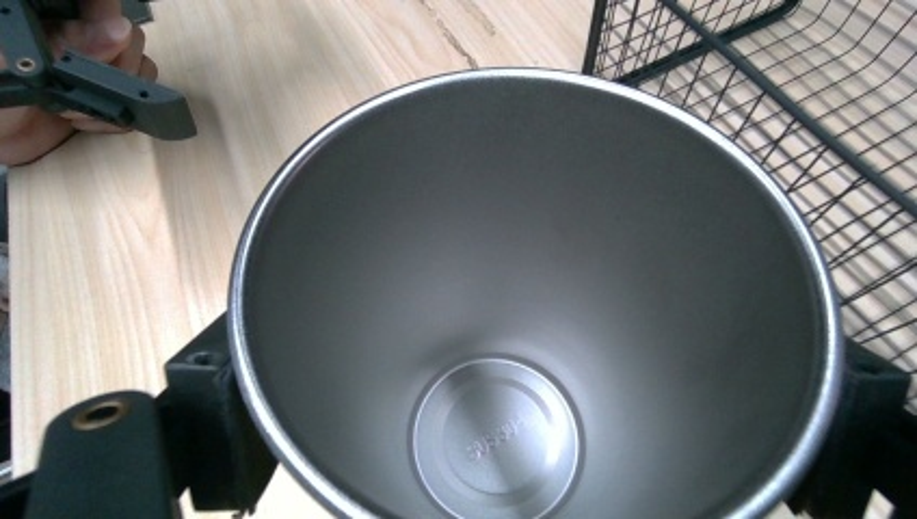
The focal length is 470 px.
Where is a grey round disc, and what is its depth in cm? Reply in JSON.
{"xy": [494, 422], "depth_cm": 12.2}
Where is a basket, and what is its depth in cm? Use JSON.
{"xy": [790, 70], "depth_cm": 25.4}
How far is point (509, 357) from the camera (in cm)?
13.1
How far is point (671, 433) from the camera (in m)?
0.086
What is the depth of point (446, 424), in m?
0.122
